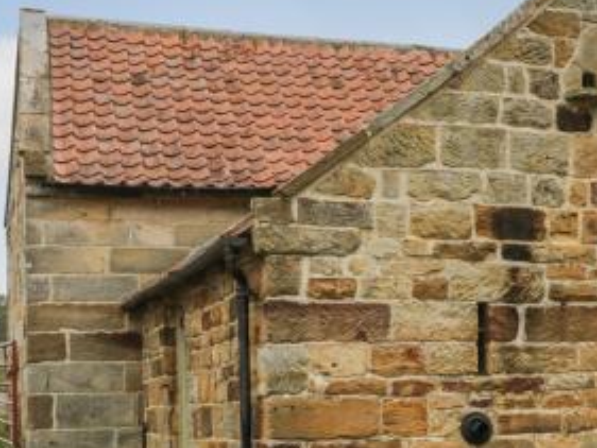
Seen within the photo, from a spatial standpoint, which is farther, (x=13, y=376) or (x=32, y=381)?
(x=13, y=376)

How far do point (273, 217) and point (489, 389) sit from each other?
2124 mm

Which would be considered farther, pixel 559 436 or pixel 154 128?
pixel 154 128

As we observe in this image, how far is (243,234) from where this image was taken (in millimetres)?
9475

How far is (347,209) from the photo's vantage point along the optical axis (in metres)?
9.43

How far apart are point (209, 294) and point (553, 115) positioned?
3449 mm

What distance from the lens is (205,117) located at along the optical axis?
53.7ft

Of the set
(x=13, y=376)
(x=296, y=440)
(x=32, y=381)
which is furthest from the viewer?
(x=13, y=376)

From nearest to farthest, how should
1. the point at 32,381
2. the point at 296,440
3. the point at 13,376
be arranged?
1. the point at 296,440
2. the point at 32,381
3. the point at 13,376

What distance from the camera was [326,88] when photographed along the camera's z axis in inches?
685

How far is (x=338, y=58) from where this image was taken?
18187 millimetres

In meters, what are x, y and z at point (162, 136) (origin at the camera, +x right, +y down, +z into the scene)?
(-1.65, -1.06, 15.94)

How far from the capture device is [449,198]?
379 inches

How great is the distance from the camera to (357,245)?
9428mm

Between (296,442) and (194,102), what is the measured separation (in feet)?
26.9

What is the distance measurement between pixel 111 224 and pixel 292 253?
257 inches

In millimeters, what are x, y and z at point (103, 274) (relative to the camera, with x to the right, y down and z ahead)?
(-2311, 624, 15376)

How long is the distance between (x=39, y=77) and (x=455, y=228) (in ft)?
27.6

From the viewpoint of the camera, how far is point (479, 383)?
948 centimetres

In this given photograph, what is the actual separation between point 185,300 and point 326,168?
137 inches

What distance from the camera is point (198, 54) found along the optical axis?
17.6 meters

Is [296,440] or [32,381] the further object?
[32,381]

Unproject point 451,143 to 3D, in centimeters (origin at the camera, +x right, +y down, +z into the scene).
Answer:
(118, -63, 967)
